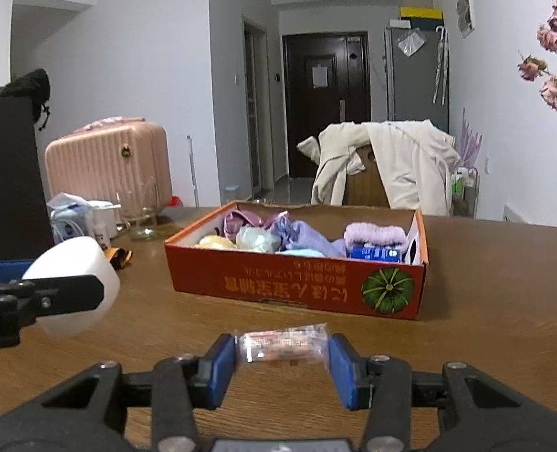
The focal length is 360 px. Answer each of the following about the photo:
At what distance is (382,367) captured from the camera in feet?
0.298

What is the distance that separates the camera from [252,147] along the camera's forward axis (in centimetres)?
396.3

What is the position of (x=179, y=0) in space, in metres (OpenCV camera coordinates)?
(-0.873, -2.022, 2.602)

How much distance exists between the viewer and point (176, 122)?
297.0 cm

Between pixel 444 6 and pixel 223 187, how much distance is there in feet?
8.587

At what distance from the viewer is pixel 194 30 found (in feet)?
8.766

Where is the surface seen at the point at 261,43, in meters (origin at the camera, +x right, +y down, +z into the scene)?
(-0.215, -2.273, 3.978)

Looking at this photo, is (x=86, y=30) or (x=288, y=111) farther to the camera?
(x=288, y=111)

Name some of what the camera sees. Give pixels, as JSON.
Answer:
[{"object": "small clear-wrapped pinkish packet", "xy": [281, 344]}]

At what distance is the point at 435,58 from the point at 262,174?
2.457 metres

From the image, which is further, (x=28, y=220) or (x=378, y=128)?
(x=378, y=128)

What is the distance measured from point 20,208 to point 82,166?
0.282 metres

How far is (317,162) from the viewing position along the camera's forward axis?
4.563 ft

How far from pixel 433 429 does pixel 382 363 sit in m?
0.193

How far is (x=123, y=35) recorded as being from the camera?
2807 mm

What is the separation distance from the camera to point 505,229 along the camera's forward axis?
654 mm

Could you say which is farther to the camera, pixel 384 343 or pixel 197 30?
pixel 197 30

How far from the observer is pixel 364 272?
369mm
